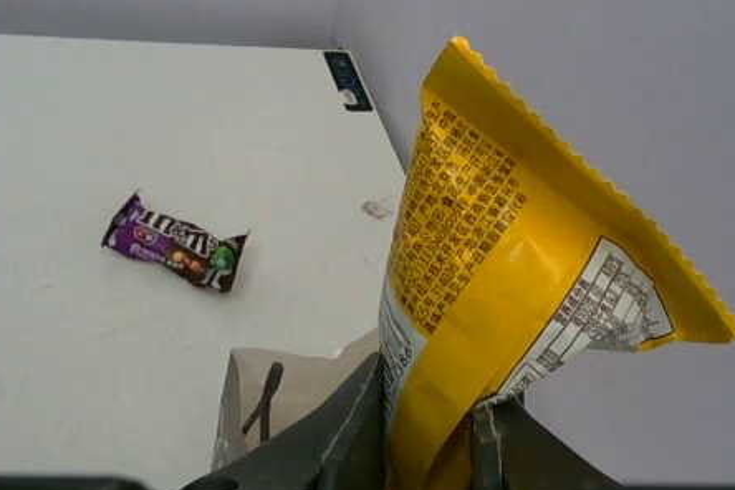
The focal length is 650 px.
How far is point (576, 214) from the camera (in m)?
0.109
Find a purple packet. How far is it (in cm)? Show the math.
Pixel: (143, 234)
Endpoints: (113, 219), (237, 266)
Apparent size = sqrt((237 - 113)**2 + (266 - 219)**2) = 133 px
Real size ~ 10.8 cm
Distance from the camera = focal length * real size / apparent size = 650 * 10.8 / 133 = 52.8 cm
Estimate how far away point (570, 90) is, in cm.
49.4
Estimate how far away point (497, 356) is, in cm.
11.1
